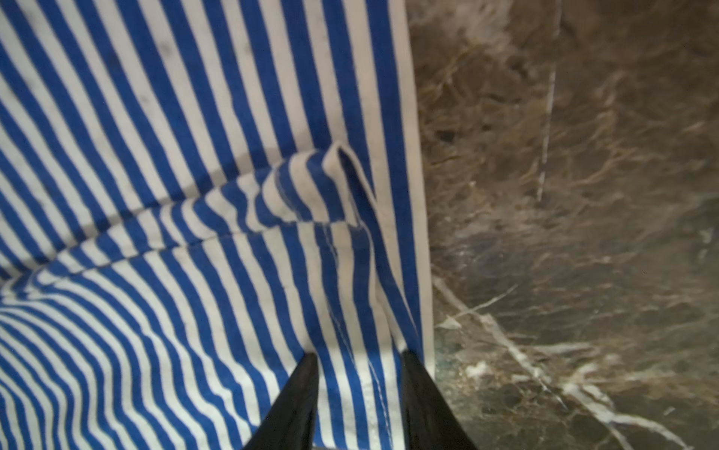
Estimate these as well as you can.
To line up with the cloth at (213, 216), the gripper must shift left.
